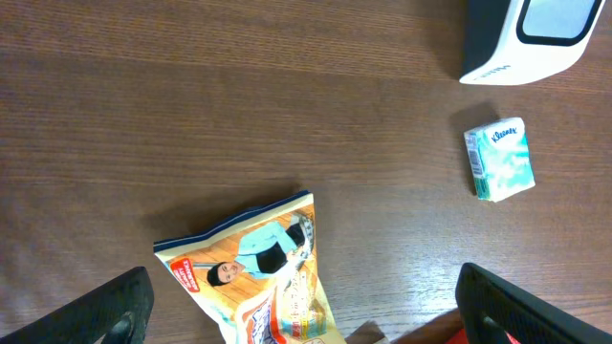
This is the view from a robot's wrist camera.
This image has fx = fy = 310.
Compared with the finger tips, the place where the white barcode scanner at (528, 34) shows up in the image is higher.
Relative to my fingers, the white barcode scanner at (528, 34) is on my right.
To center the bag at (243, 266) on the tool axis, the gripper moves 50 mm left and 103 mm down.
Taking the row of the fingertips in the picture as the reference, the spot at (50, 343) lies below it.
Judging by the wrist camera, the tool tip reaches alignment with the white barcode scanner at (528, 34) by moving up.
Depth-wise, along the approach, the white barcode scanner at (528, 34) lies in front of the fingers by 204 mm.
